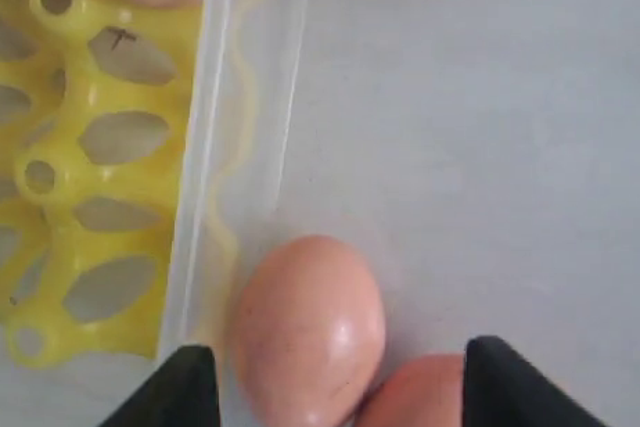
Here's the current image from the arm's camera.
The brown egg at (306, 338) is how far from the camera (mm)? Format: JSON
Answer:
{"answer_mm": 179}
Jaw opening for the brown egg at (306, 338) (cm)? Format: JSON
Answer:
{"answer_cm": 4}
